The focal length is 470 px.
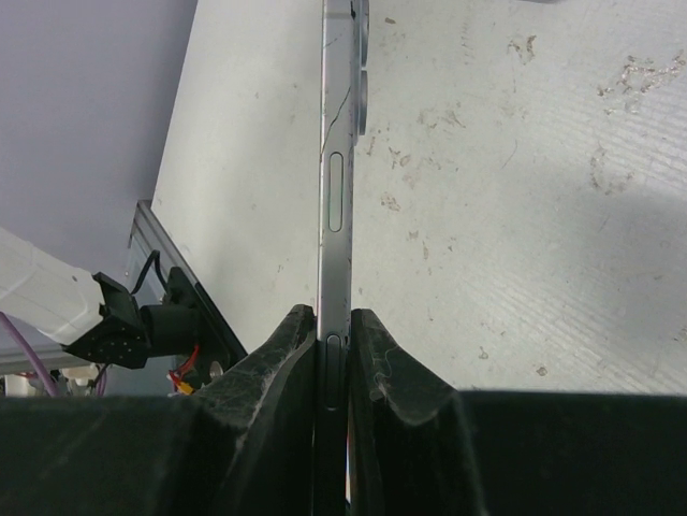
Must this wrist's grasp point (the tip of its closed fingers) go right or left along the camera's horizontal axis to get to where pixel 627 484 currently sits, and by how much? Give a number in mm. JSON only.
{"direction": "right", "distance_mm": 22}

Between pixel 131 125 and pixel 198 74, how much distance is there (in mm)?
158

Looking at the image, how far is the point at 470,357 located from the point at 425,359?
37 mm

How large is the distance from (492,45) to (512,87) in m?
0.03

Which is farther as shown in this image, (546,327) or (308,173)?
(308,173)

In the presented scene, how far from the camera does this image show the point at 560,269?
25.5 cm

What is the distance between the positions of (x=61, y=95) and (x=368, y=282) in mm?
545

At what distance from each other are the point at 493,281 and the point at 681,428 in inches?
10.35

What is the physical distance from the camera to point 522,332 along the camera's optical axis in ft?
0.89

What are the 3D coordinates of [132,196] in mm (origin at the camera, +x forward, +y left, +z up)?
(761, 346, 101)

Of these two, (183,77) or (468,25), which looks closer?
(468,25)

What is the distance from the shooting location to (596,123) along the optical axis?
24.3 cm

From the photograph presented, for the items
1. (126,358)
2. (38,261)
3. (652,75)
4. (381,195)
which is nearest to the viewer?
(652,75)

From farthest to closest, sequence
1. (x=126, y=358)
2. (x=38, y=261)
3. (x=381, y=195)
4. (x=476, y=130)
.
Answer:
(x=126, y=358) > (x=38, y=261) > (x=381, y=195) > (x=476, y=130)

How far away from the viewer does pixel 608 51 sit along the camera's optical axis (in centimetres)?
24.0

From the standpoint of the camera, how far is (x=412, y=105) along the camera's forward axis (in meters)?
0.34

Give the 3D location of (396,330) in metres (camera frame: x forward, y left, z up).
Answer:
(0.343, -0.039, -0.053)

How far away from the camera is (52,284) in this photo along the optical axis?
1.431 ft

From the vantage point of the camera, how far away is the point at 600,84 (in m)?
0.24

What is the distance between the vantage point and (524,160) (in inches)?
10.74

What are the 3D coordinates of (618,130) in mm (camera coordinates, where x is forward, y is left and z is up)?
(235, -140, 64)

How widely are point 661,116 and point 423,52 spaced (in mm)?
166

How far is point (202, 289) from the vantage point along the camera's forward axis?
0.59 metres

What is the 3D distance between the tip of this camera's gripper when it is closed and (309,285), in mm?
276

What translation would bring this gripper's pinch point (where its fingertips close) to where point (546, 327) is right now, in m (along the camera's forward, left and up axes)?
(0.110, -0.117, -0.021)

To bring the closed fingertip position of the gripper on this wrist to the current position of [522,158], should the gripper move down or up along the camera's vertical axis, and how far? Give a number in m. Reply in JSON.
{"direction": "up", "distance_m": 0.076}

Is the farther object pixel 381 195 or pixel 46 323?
pixel 46 323
